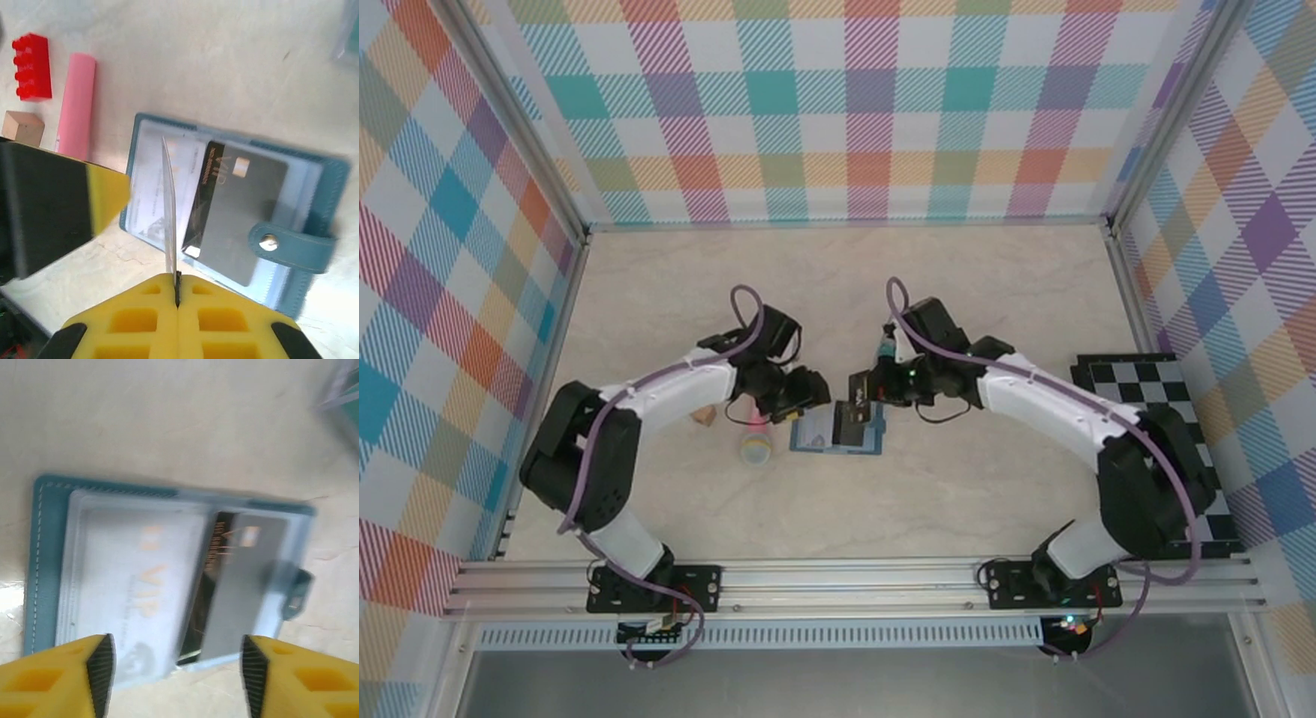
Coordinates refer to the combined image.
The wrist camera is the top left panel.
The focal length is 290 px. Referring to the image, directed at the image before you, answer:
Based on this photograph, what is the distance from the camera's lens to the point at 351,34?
0.142 meters

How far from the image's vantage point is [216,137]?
0.194 meters

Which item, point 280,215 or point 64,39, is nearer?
point 280,215

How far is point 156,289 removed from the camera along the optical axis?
0.080 meters

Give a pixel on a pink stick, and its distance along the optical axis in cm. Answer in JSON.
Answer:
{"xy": [75, 105], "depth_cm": 25.6}

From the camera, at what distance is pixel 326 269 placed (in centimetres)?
16.3

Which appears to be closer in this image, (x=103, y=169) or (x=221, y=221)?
(x=103, y=169)

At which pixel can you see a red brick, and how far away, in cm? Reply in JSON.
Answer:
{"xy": [31, 66], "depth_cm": 29.5}

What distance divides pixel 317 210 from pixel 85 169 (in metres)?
0.126

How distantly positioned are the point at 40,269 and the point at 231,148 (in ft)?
0.417

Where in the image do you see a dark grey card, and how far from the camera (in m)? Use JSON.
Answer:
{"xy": [237, 217], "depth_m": 0.191}

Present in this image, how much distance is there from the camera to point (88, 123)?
268 millimetres

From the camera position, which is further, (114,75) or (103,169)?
(114,75)

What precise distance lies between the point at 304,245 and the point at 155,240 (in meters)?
0.113

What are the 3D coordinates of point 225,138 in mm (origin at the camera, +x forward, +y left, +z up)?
(192, -30, 26)

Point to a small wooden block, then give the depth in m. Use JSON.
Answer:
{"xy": [23, 127], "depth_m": 0.306}

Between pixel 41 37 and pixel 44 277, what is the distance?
0.274 metres

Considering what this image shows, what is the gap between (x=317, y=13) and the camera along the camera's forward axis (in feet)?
0.537

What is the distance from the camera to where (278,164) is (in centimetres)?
17.3

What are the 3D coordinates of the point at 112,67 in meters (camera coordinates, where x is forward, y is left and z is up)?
(0.256, 0.059, 0.098)

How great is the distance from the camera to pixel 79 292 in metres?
0.317
